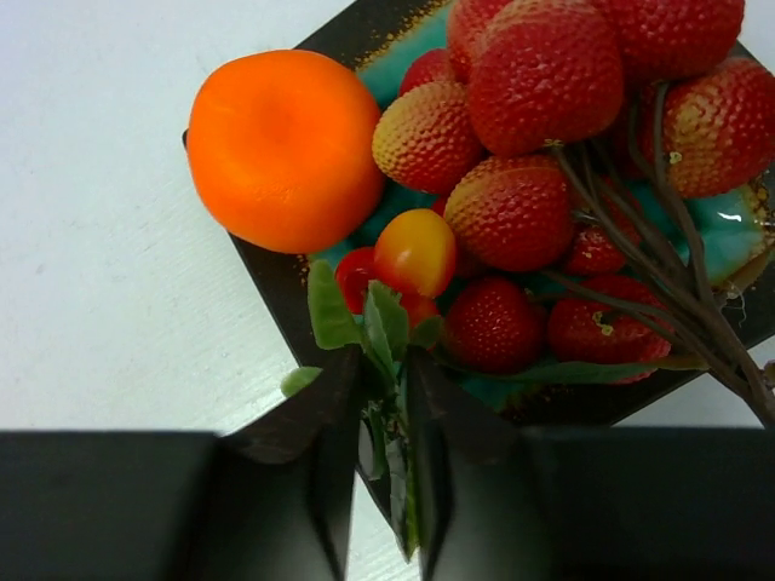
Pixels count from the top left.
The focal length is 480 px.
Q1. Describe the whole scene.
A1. A dark-edged plate with a teal center sits on a white surface, holding a round orange fruit, bumpy red lychee-like fruits on brown stems, and some smaller red and yellow fruits. Dark gripper fingers reach in from the bottom of the view, with a small green leafy sprig at their tips.

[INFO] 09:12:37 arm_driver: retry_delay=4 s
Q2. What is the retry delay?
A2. 4 s

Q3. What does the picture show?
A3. It shows a gripper with a green sprig at its tips, over a plate of colorful, artificial-looking fruit.

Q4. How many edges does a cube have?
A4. 12 edges

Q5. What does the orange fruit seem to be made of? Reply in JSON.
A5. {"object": "orange fruit", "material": "plastic"}

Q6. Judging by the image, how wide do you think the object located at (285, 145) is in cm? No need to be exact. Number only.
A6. 6

